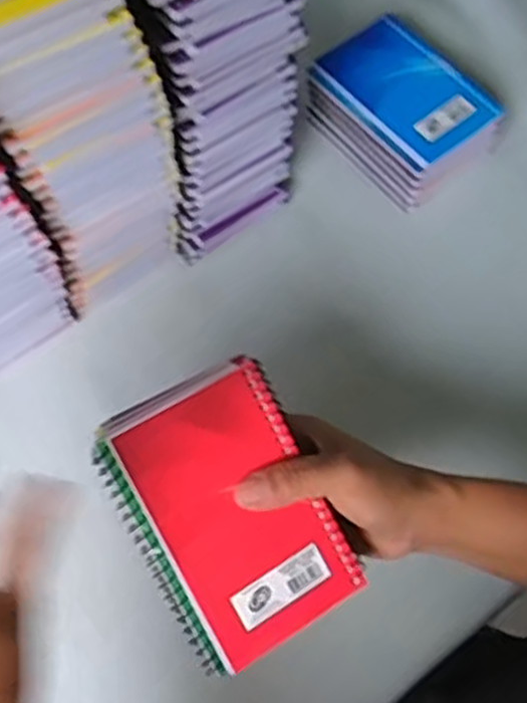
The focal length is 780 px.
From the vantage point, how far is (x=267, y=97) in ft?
1.71

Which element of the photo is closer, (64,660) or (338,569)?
(338,569)

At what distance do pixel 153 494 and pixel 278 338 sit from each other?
23.5 centimetres

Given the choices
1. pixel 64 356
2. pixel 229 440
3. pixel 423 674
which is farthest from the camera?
pixel 64 356

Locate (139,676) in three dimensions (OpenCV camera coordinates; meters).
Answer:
(-0.078, 0.203, 0.499)

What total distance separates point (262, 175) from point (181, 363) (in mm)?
154

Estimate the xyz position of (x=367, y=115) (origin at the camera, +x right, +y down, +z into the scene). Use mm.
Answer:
(80, -180, 589)

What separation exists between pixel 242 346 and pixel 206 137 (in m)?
0.16

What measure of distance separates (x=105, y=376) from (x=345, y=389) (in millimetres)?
175

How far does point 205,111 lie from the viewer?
48.9 centimetres

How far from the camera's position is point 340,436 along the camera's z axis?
1.400ft

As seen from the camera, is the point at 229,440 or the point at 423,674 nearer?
the point at 229,440

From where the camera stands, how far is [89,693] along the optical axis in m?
0.50

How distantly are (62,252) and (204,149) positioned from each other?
115mm

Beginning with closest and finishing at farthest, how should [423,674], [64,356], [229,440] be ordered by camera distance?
[229,440] → [423,674] → [64,356]

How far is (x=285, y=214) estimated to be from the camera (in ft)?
2.01

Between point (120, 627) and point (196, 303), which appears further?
point (196, 303)

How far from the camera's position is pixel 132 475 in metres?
0.38

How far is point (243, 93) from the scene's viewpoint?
504mm

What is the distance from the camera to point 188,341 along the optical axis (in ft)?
1.89

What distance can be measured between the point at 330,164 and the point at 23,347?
0.28 m

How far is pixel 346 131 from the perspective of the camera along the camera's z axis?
0.63 meters

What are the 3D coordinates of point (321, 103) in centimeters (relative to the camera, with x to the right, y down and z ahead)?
(4.8, -20.3, 63.5)
